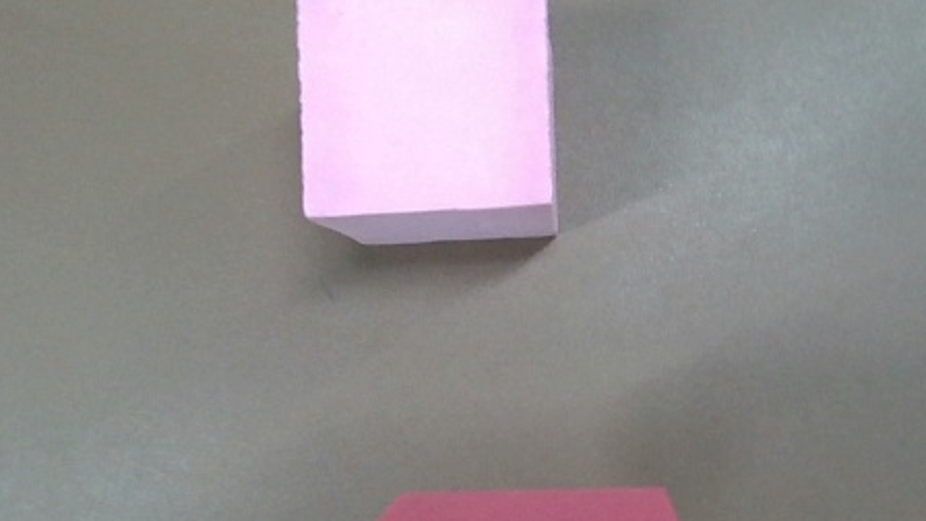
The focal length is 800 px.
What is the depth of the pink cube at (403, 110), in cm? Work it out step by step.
Real span ≈ 6.3 cm
Edges: (300, 115), (552, 103)
Span in the image = √((552 − 300)² + (115 − 103)²) = 252 px
Distance = focal length × real span / span in the image = 800 × 6.3 / 252 = 20.0 cm
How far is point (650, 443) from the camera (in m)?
0.26
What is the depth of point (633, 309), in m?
0.26
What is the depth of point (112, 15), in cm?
26.0
